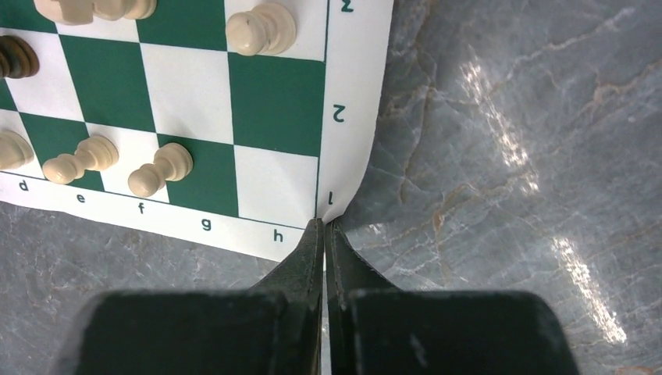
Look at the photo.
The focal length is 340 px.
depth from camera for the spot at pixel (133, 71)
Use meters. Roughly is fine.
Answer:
Measured from the camera, the spot at pixel (133, 71) is 0.14 m away.
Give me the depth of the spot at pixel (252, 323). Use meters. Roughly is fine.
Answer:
Looking through the camera, the spot at pixel (252, 323) is about 0.03 m away.
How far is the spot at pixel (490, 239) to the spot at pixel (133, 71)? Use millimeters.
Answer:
The distance of the spot at pixel (490, 239) from the spot at pixel (133, 71) is about 161 mm.
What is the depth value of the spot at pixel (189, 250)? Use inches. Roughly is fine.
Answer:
Looking through the camera, the spot at pixel (189, 250) is about 7 in away.
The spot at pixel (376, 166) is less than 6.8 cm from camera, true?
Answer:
Nope.
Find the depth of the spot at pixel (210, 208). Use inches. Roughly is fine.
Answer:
From the viewpoint of this photo, the spot at pixel (210, 208) is 6 in away.
